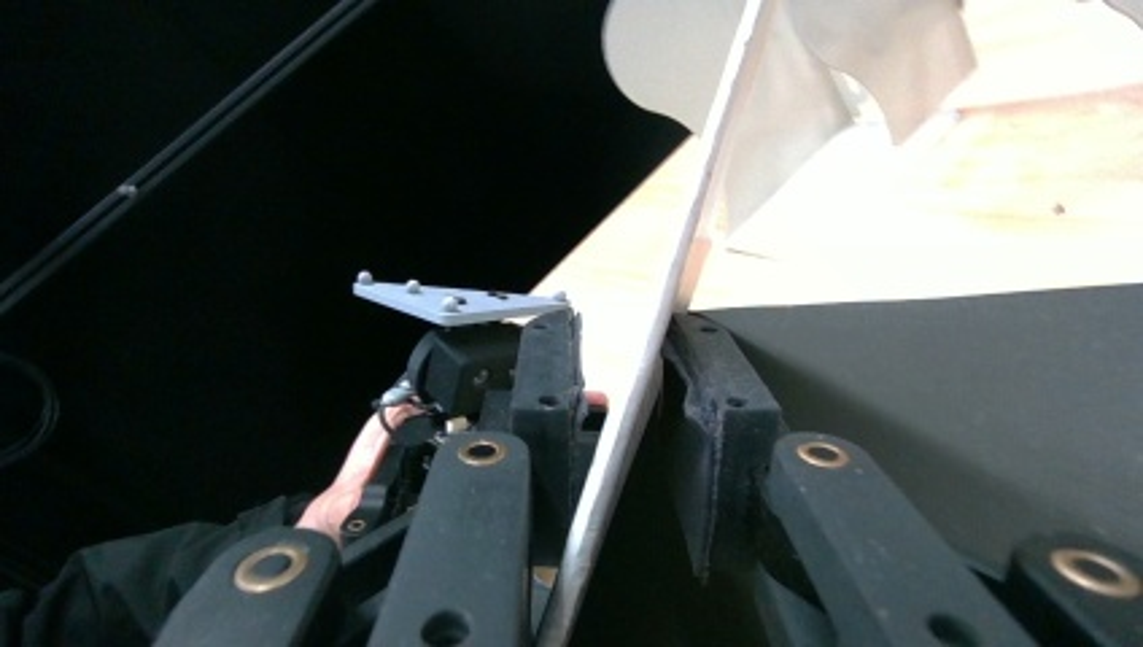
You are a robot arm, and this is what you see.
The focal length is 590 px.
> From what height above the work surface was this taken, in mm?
193
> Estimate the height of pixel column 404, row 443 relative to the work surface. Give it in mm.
107
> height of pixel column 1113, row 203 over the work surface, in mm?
0
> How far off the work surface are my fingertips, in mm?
138
